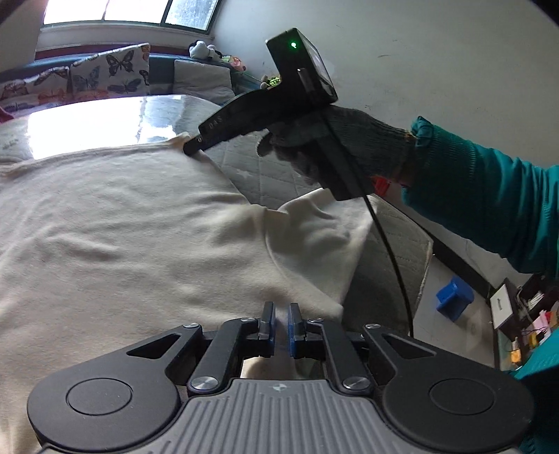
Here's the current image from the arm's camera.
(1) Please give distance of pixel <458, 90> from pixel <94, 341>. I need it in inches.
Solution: Approximately 87.9 in
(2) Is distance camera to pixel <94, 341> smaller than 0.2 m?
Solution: Yes
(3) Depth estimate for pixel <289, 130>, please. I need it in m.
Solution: Approximately 0.229 m
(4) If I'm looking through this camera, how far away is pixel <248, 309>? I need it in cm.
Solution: Approximately 16.3 cm
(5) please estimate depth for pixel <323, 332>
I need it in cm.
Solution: Approximately 9.8 cm
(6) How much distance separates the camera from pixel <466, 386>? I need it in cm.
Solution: Approximately 4.8 cm
